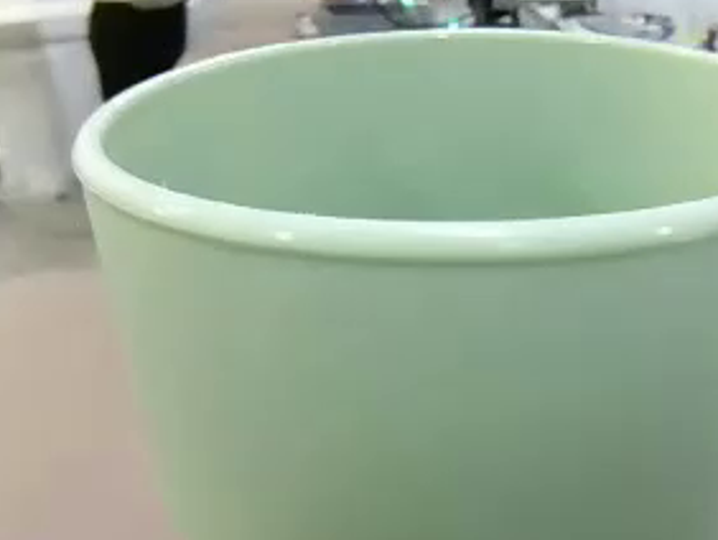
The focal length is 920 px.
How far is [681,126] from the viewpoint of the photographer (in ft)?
0.373

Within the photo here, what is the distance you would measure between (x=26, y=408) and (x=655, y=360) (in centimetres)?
73.3

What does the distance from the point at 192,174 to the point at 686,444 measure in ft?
0.222

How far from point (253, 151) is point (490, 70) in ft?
0.116

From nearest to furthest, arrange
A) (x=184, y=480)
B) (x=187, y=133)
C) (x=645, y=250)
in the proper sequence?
(x=645, y=250) → (x=184, y=480) → (x=187, y=133)

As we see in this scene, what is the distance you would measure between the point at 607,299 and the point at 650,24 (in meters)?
2.368

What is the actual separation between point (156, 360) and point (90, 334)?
80.2 cm

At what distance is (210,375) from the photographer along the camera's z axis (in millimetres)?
74

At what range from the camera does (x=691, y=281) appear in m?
0.065

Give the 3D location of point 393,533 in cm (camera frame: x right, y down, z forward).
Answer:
(0.3, 2.2, 7.5)

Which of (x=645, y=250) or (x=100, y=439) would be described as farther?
(x=100, y=439)

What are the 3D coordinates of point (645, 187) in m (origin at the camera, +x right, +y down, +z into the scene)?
(0.039, -0.011, 0.122)

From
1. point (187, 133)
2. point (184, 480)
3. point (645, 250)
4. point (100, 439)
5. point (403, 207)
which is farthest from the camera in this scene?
point (100, 439)

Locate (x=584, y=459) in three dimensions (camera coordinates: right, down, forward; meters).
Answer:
(0.018, 0.015, 0.070)

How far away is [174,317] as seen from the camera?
0.241 feet

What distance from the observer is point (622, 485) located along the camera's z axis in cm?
7.3

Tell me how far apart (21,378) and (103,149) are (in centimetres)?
74.3

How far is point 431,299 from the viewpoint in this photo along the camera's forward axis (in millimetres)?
63

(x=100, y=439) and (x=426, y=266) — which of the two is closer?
(x=426, y=266)

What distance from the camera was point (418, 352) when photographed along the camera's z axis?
65 millimetres

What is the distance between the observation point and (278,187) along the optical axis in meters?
0.125

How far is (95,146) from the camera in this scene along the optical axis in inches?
3.39

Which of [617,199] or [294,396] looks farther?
[617,199]
